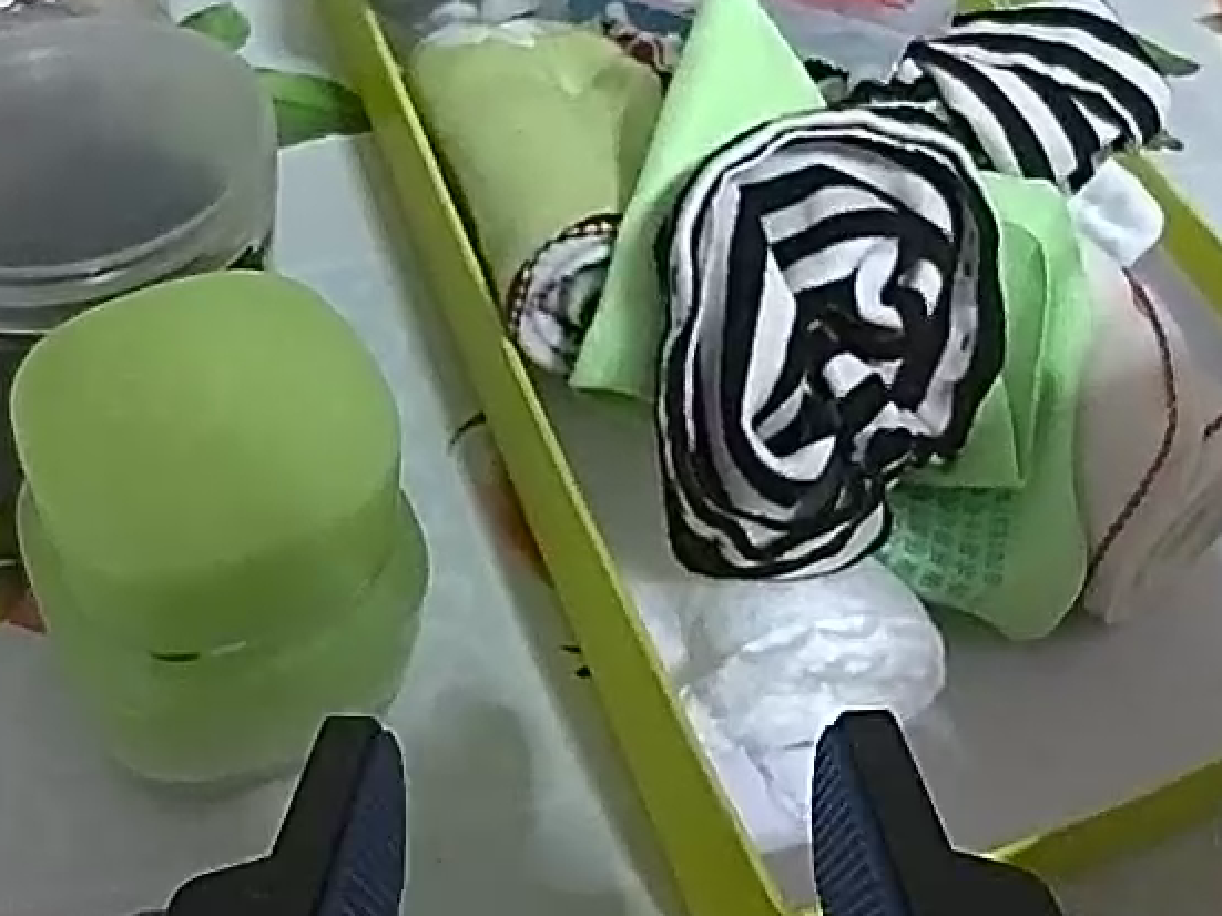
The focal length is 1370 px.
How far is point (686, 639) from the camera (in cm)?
19.4
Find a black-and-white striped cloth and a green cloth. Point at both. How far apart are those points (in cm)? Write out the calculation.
Black-and-white striped cloth: at (828, 260), depth ≈ 19.1 cm
Green cloth: at (741, 78), depth ≈ 21.6 cm
Offset across the image ≈ 3.3 cm
Depth offset = 21.6 - 19.1 = 2.5 cm
Straight-line distance = √(offset across the image² + depth offset²) = √(3.3² + 2.5²) = 4.1 cm
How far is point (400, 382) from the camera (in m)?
0.255
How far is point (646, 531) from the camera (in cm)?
20.7
